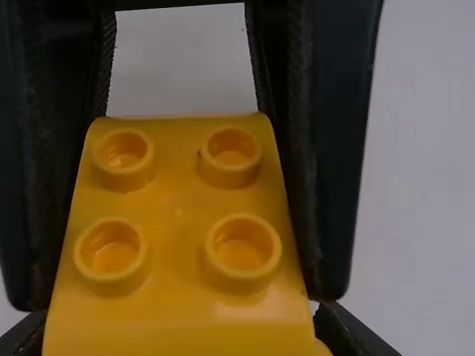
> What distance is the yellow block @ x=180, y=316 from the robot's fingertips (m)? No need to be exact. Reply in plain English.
Measured from the fingertips, the yellow block @ x=180, y=316 is 0.05 m away.
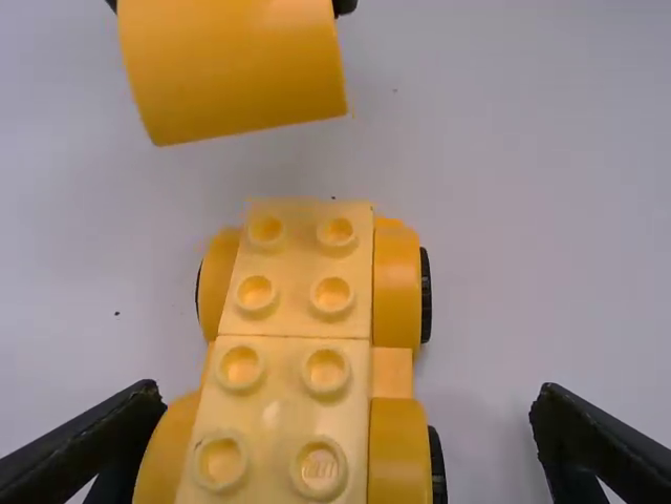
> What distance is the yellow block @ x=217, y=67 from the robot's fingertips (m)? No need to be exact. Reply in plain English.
Measured from the fingertips, the yellow block @ x=217, y=67 is 0.07 m away.
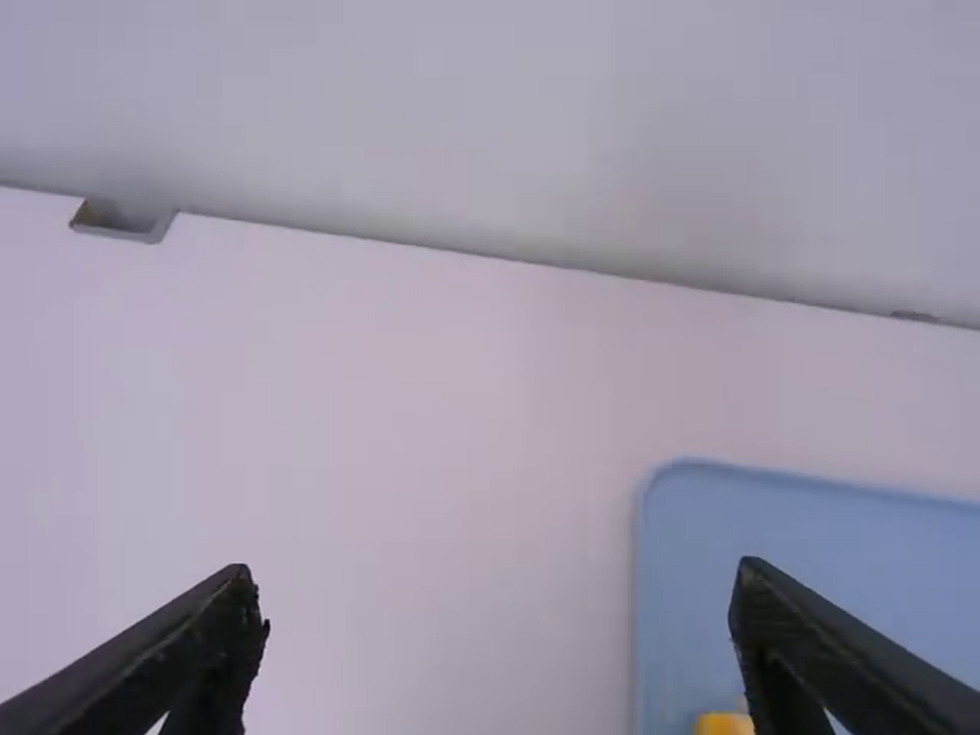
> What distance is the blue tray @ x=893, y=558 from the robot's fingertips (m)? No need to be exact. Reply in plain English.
Measured from the fingertips, the blue tray @ x=893, y=558 is 0.33 m away.
